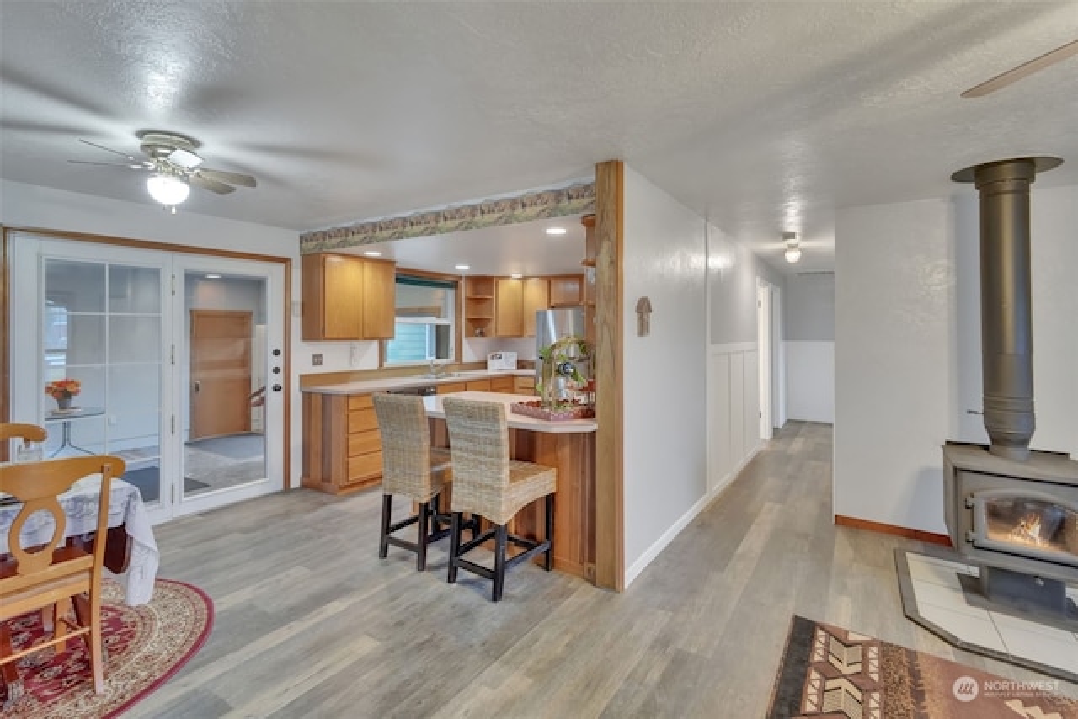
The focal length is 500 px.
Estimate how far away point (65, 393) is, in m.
3.314
